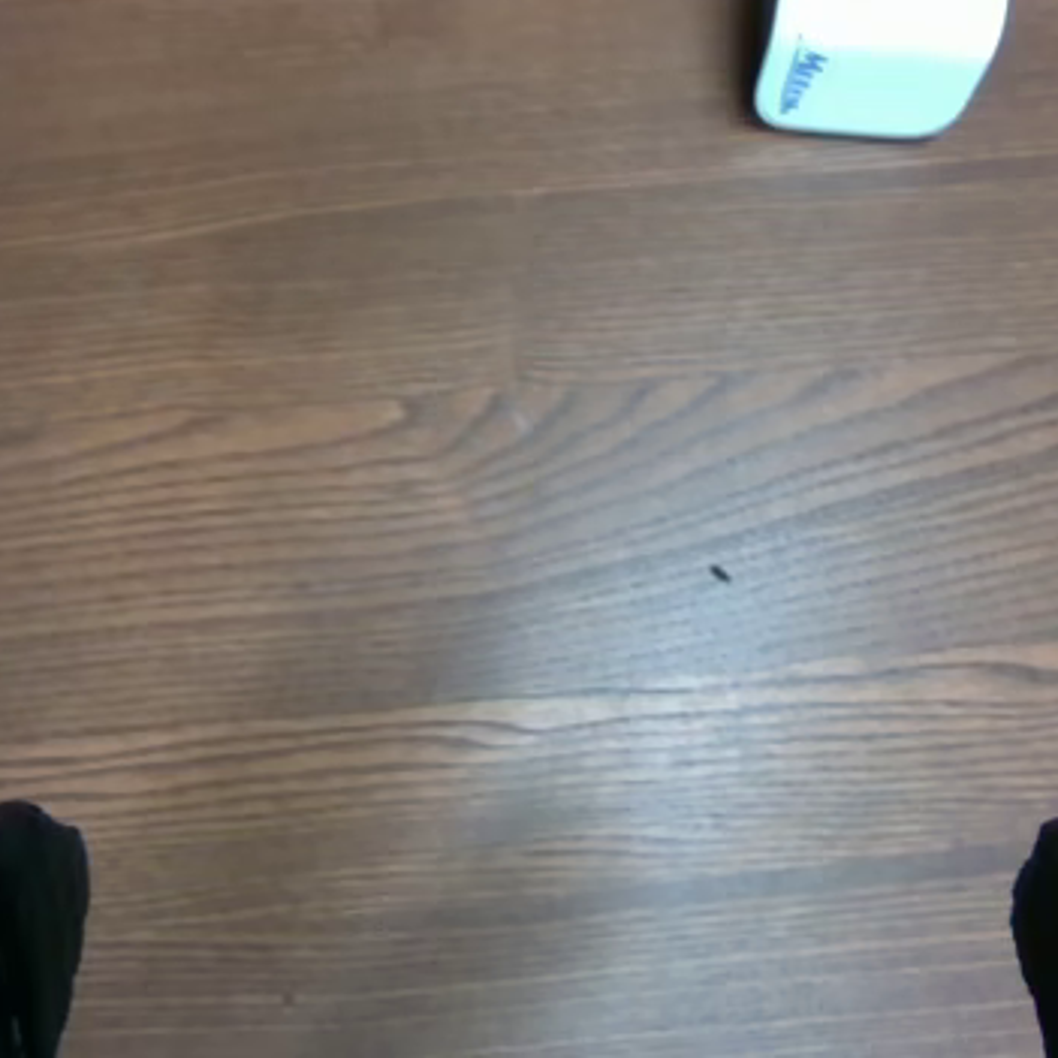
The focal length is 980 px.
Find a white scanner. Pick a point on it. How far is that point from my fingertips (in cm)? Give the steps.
Where the fingertips would meet: at (529, 865), depth ≈ 9.5 cm
White scanner: at (884, 37), depth ≈ 38.1 cm
Ahead = object depth − fingertip depth = 38.1 − 9.5 = 28.6 cm
Right of the fingertips ≈ 13.6 cm
Down from the fingertips ≈ -22.2 cm
Distance = √(ahead² + right² + down²) = √(28.6² + 13.6² + (-22.2)²) = 38.7 cm
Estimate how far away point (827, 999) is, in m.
0.347
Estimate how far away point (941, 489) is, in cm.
39.4
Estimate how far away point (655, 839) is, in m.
0.358
